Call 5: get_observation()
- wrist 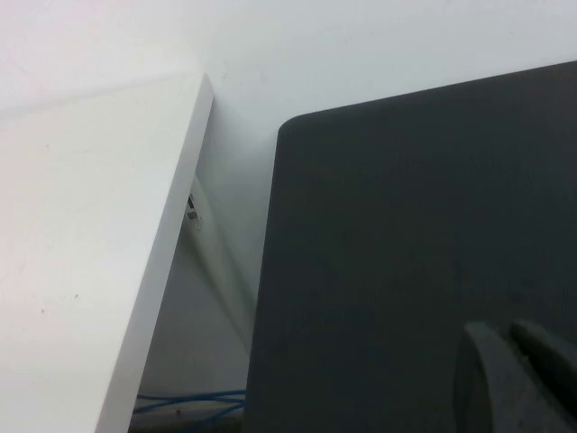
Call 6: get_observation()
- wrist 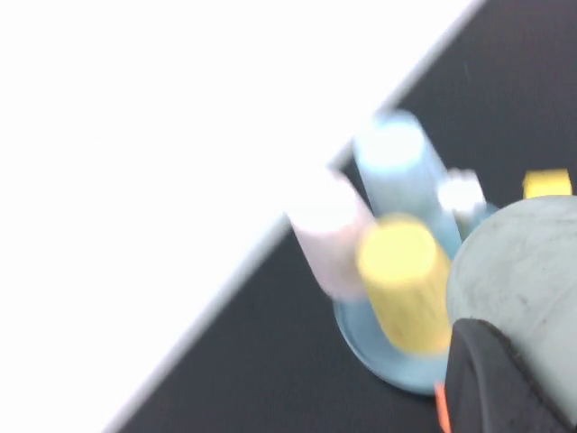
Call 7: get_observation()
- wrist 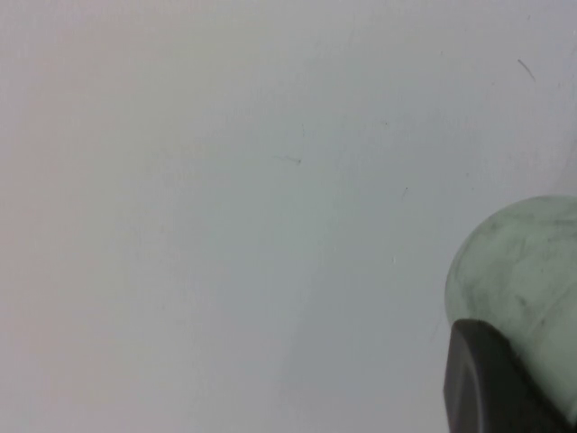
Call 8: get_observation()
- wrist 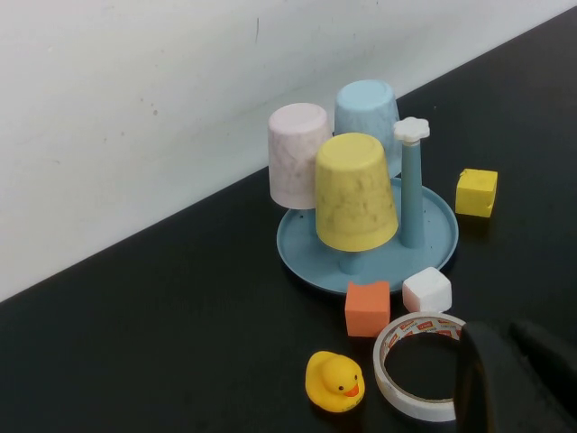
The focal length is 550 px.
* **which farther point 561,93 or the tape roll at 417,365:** Point 561,93.
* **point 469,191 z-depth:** 22.9 in.
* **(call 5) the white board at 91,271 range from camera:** 19.6 in.
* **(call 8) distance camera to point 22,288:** 23.6 in.
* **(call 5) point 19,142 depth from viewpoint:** 27.1 in.
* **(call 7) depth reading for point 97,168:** 18.0 in.
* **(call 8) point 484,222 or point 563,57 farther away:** Point 563,57.
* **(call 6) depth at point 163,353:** 23.3 in.
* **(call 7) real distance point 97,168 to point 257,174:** 5.3 in.
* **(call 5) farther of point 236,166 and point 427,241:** Point 236,166.
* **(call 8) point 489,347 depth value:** 3.9 in.
